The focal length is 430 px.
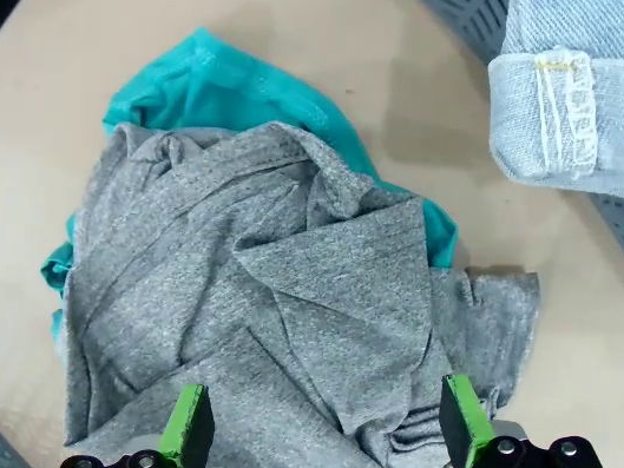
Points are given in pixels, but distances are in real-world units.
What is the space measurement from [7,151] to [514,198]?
29.9cm

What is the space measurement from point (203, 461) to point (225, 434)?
0.180 ft

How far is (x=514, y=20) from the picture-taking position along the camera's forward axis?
7.2cm

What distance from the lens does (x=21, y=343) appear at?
0.790 feet

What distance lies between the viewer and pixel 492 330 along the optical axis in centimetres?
19.1

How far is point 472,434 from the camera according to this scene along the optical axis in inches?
3.66

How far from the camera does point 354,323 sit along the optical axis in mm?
157

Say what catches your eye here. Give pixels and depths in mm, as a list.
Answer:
- grey tee (260,318): 155 mm
- teal tee (224,77): 186 mm
- rolled denim cuff (567,105): 69 mm

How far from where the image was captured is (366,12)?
0.632ft

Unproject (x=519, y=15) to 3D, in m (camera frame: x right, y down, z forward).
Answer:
(0.042, -0.043, 0.071)

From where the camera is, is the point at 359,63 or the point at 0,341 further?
the point at 0,341

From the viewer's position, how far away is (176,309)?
155 mm

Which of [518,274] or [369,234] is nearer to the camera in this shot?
[369,234]

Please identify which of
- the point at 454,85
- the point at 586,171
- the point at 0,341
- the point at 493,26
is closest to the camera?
the point at 586,171

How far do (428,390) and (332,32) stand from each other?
0.572 feet

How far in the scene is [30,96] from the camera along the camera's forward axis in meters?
0.213

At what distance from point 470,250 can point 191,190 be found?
5.45 inches

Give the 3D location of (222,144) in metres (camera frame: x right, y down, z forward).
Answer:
(-0.036, -0.036, 0.165)
